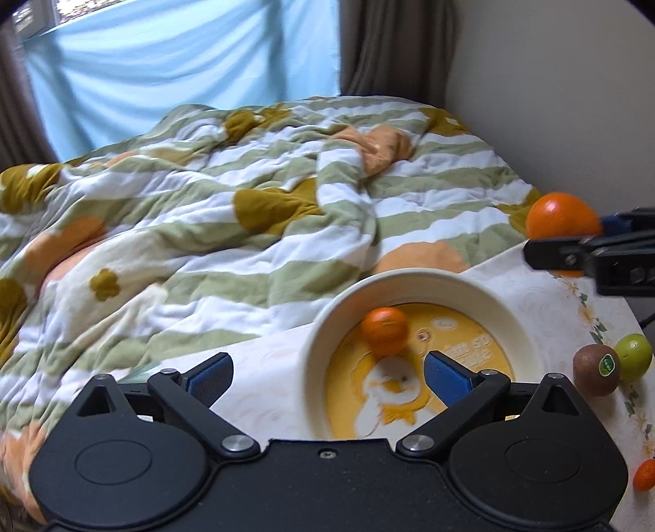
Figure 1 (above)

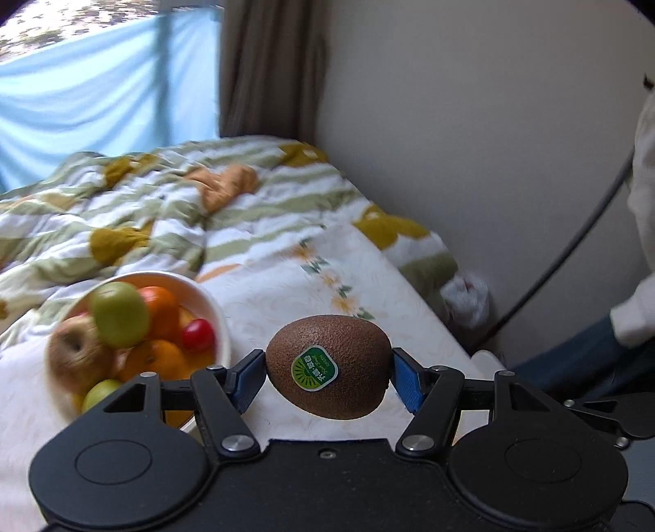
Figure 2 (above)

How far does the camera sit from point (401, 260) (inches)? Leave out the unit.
22.4
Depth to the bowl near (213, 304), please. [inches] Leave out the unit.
10.6
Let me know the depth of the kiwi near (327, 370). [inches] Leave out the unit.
5.1
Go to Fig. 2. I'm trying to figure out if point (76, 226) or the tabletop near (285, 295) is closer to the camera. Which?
tabletop near (285, 295)
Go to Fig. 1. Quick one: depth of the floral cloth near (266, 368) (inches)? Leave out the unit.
9.2
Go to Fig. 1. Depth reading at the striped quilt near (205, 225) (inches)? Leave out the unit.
21.0
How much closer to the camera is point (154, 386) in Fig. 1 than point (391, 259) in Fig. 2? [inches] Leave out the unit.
19.3
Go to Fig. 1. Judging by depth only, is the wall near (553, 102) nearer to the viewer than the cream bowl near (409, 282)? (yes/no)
no
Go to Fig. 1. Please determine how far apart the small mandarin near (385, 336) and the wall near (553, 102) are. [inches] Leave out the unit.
35.9
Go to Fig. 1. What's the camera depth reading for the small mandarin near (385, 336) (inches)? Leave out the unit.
8.5
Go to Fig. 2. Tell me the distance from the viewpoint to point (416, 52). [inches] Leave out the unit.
26.4
